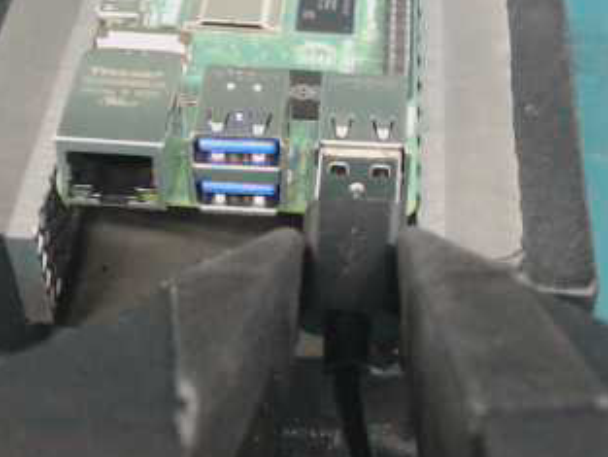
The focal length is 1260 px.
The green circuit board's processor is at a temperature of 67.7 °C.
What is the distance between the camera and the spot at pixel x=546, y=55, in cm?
23.6 cm

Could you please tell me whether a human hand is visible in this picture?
No, there isn't.

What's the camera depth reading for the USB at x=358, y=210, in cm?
16.4 cm

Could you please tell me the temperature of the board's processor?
The processor's temperature is 67.7 °C.

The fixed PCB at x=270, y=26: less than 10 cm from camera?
No

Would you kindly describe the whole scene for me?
A green circuit board with metal-cased ports sits between grey side pieces. Two dark gripper jaws reach in from the bottom of the view, on either side of a black USB plug that is at one of the ports. A teal surface shows along the right edge.

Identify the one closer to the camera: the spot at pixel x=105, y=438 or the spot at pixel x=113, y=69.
The spot at pixel x=105, y=438

